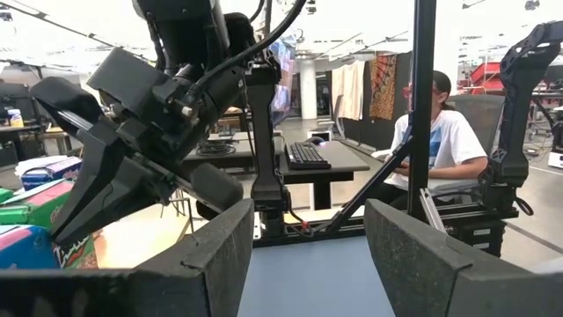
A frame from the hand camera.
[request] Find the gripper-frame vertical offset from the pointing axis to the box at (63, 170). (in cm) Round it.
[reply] It's 9 centimetres down.
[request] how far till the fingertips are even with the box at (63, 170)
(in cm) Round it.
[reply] 26 centimetres in the pointing direction.
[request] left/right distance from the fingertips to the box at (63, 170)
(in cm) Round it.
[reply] Maybe 31 centimetres to the left.
